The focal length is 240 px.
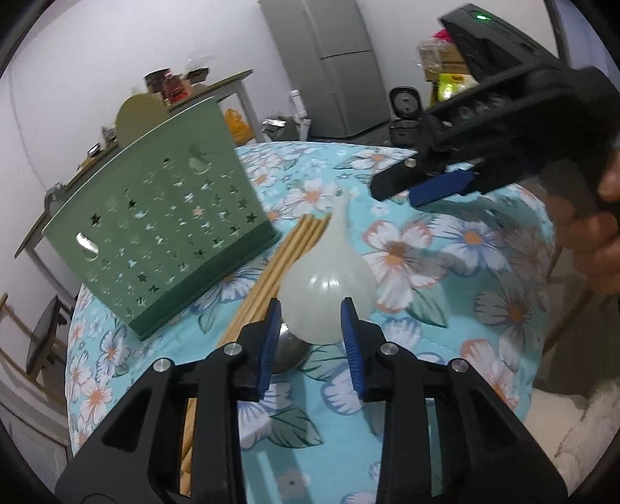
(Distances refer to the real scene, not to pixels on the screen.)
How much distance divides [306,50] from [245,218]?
2.065 meters

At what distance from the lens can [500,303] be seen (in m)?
0.108

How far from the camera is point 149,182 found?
0.467 ft

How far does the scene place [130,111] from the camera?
125 mm

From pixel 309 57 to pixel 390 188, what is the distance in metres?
2.085

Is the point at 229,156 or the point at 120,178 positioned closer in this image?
the point at 120,178

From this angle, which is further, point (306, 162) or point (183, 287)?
point (306, 162)

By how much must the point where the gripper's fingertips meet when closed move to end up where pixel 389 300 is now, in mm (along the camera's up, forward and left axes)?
(2, 8, -48)

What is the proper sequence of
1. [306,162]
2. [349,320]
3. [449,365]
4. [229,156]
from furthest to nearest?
1. [306,162]
2. [229,156]
3. [349,320]
4. [449,365]

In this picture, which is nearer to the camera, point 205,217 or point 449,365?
point 449,365

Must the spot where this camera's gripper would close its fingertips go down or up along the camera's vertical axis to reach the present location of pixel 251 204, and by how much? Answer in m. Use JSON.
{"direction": "up", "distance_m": 0.072}

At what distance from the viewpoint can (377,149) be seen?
0.303m

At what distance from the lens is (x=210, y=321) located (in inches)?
6.57

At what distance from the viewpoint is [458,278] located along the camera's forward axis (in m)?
0.131

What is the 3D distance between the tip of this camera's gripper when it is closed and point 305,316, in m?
0.011

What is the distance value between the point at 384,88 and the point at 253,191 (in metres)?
2.406

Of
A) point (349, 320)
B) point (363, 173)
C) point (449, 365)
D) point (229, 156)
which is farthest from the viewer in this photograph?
point (363, 173)

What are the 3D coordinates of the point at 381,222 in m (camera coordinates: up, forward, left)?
(0.020, 0.192, -0.059)

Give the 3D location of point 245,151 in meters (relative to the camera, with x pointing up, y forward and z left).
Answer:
(0.222, 0.512, 0.152)

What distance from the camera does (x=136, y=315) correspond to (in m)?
0.170

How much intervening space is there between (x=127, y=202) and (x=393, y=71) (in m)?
2.431

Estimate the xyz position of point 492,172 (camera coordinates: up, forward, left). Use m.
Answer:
(0.056, 0.135, -0.137)

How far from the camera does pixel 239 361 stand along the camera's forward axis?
72 mm

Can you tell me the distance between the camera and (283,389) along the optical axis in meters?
0.114

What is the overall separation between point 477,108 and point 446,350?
0.116 meters

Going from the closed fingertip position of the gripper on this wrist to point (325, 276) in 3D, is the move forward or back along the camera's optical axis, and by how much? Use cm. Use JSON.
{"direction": "forward", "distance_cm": 2.0}

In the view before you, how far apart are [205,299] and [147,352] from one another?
7.8 centimetres
